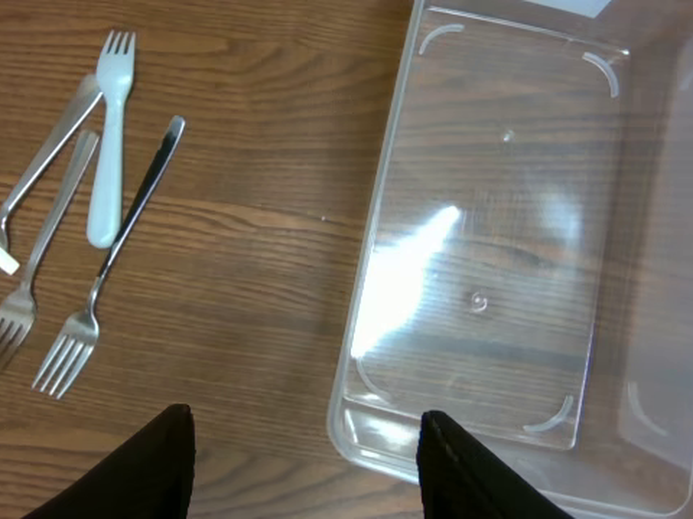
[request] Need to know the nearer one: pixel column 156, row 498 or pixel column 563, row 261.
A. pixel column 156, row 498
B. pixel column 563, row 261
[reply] A.
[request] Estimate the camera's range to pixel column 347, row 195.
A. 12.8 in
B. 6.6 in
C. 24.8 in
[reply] A.
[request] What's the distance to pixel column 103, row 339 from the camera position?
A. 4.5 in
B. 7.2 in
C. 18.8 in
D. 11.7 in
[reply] D.
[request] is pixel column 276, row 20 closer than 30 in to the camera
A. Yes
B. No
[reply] A.
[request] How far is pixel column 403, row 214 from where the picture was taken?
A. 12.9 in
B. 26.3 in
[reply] A.
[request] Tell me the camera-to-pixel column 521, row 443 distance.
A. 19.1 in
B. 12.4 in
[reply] B.
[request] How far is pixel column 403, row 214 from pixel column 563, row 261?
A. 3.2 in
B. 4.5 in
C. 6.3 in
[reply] B.
